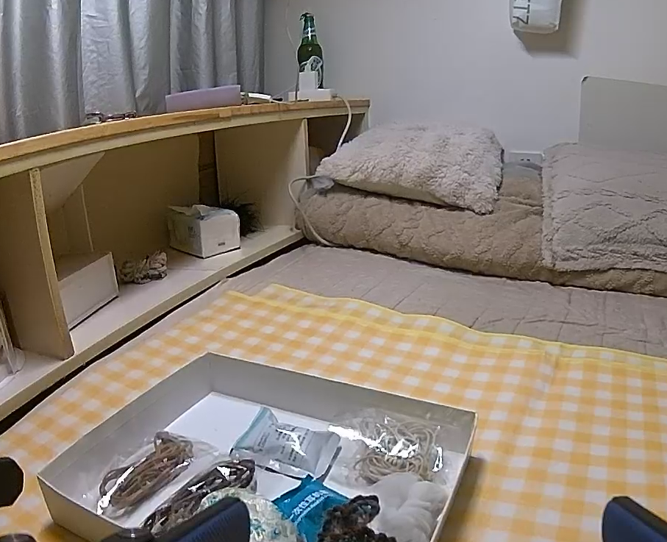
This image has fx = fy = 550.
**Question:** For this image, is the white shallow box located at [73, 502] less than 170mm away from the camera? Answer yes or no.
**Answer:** no

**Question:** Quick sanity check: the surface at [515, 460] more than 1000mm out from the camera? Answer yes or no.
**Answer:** no

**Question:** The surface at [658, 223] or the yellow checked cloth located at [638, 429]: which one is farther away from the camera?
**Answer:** I'd go with the surface at [658, 223].

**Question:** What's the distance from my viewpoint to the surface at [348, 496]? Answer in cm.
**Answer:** Close to 44.6cm.

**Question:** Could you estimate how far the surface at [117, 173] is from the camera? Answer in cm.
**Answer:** Depth: 99.6cm.

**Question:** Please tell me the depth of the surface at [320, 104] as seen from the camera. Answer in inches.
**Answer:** The surface at [320, 104] sits about 47.8in away.

